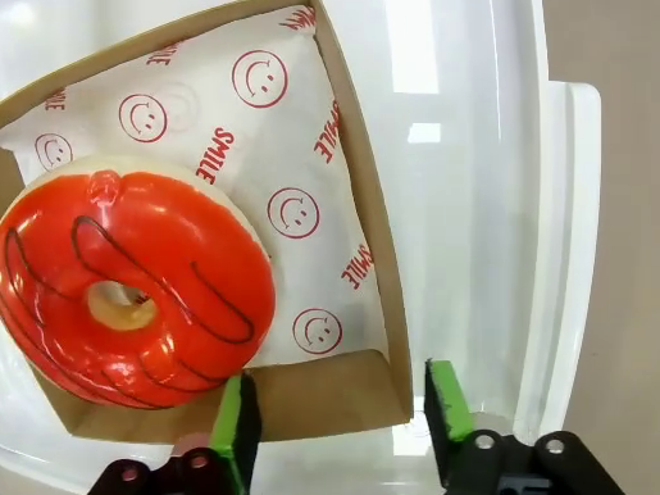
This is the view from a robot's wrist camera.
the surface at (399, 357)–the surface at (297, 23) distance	10.8 centimeters
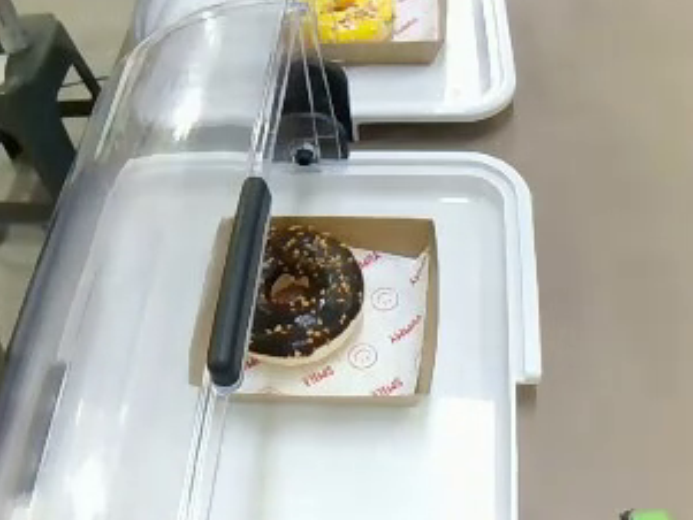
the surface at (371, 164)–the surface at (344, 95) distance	5.2 centimeters
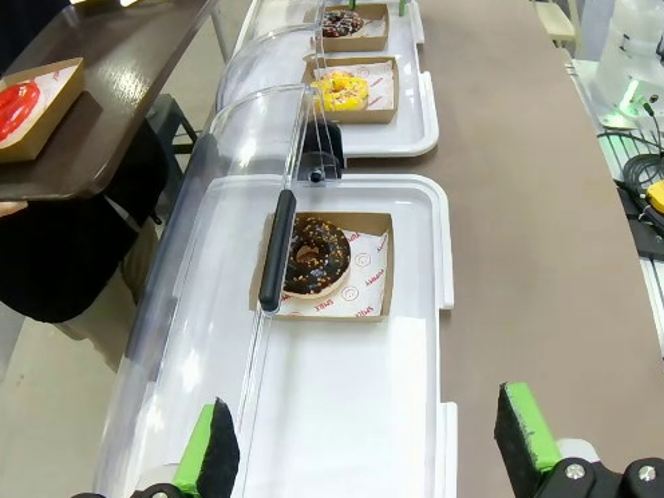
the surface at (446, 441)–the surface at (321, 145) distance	34.4 centimeters
